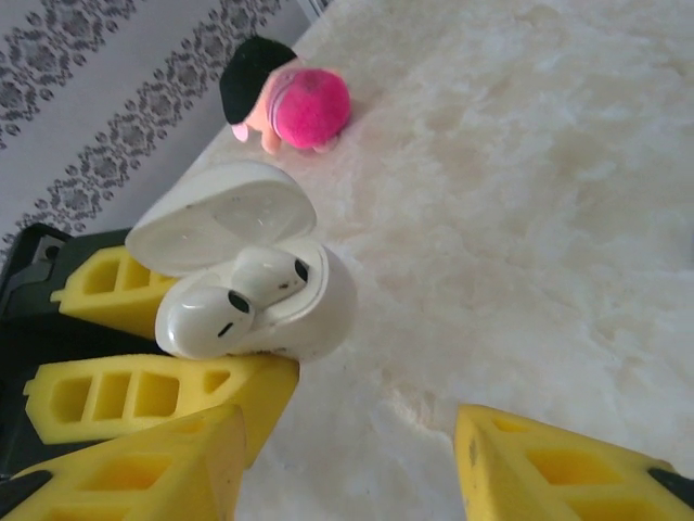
If you cut the photo in half but wanted to keep the part of the white oval plastic charging case at pixel x=240, y=205, which half would you keep, left or right?
left
Imagine arms parked at each side of the frame. Which arm, left or right, would need to stretch less to reach the white oval plastic charging case at pixel x=240, y=205?
left
